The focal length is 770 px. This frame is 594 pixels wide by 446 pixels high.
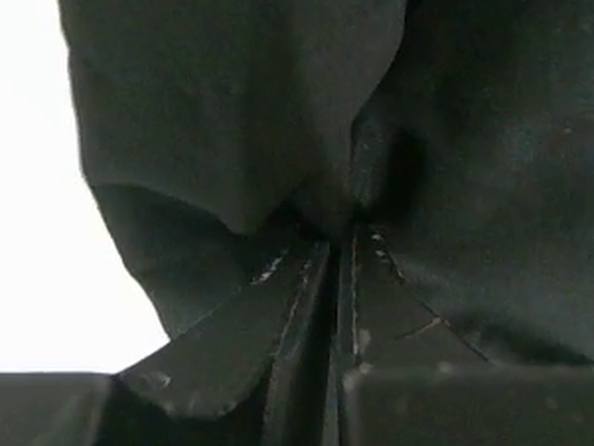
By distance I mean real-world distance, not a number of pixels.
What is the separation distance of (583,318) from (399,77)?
81mm

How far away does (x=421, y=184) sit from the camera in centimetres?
16.2

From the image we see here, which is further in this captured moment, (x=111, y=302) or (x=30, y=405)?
(x=111, y=302)

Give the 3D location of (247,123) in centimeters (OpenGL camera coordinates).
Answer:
(-0.8, 1.7, -13.4)

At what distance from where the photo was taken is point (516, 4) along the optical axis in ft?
0.486

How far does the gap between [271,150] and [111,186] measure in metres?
0.032

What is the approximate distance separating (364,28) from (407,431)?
0.112 meters

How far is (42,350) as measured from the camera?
167 mm

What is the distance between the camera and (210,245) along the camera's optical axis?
0.149 metres

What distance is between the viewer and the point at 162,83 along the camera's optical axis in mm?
133

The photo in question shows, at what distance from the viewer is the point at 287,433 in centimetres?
8.4

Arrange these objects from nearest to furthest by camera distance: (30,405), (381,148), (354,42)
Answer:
(30,405)
(354,42)
(381,148)

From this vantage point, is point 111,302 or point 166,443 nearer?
point 166,443

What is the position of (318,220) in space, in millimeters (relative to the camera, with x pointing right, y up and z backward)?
(4, 1, -147)

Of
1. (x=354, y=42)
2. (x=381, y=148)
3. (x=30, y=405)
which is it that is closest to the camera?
(x=30, y=405)

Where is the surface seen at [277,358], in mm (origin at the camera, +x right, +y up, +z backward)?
(-2, -14, -84)

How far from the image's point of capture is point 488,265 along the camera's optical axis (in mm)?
174

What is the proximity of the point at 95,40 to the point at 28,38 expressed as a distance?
0.040 feet

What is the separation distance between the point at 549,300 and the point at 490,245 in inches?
0.98

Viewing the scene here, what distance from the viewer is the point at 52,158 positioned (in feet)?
0.480

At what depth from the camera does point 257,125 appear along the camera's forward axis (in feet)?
0.441

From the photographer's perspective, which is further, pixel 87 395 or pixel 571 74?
pixel 571 74

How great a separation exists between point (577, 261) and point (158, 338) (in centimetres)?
9.7
